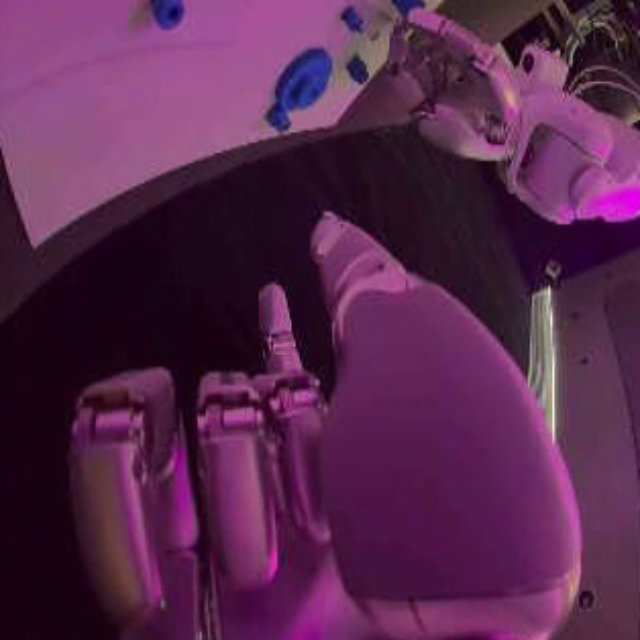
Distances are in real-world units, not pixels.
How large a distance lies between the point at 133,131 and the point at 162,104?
2.4 cm

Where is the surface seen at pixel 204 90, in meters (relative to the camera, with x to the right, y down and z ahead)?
(-0.088, -0.137, 0.172)

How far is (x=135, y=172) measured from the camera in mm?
182

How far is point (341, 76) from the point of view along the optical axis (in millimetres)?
280

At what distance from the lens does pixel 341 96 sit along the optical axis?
1.067 ft

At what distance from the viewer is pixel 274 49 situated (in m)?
0.182

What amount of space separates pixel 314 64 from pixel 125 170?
17.3 centimetres

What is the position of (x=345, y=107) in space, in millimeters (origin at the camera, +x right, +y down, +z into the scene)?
(32, -250, 359)

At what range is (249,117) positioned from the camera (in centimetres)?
23.9

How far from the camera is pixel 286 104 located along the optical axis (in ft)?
0.786

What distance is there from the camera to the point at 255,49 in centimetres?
17.0

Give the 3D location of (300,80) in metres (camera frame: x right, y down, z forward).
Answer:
(-0.022, -0.179, 0.222)

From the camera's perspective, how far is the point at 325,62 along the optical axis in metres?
0.217

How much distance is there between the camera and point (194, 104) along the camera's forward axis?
0.577 ft
